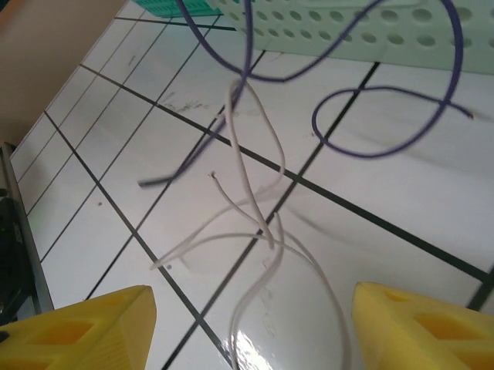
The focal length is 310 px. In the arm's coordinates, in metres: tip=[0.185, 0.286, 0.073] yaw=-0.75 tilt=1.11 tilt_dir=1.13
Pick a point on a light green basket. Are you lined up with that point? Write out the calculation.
Light green basket: pixel (407, 32)
Where the gripper would land if lowered vertically: (325, 325)
Offset right in the image ≈ 0.072 m
Offset up in the image ≈ 0.121 m
Image right, in the arm's axes = (cos(yaw), sin(yaw)) = (cos(-0.75), sin(-0.75)) = (0.732, -0.682)
Image up, in the arm's axes = (-sin(yaw), cos(yaw)) = (0.682, 0.732)
Move = offset right * image right + offset up * image up = 0.072 * (0.732, -0.682) + 0.121 * (0.682, 0.732) = (0.135, 0.039) m
New position = tip + move = (0.185, 0.286) + (0.135, 0.039) = (0.320, 0.325) m
Distance to move = sqrt(0.135^2 + 0.039^2) = 0.141 m
Lined up (within 0.02 m)? 0.141 >= 0.02, so no
